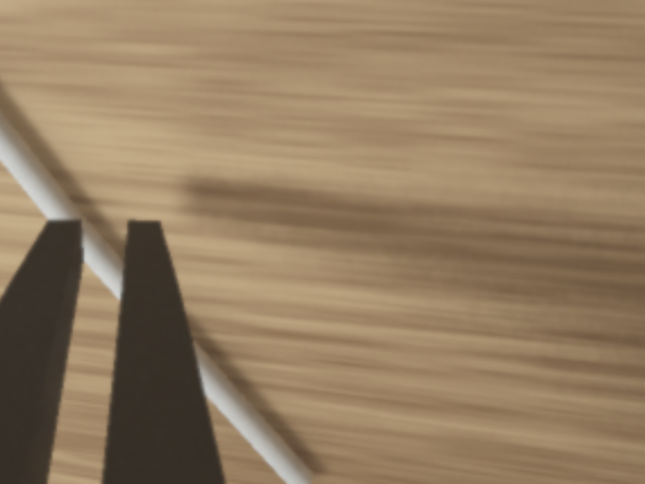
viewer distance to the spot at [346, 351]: 6.0 inches
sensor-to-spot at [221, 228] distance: 5.3 inches
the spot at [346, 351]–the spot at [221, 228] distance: 1.6 inches
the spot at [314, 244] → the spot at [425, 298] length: 1.0 inches
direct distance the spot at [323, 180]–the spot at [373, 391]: 2.1 inches
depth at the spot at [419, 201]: 5.2 inches
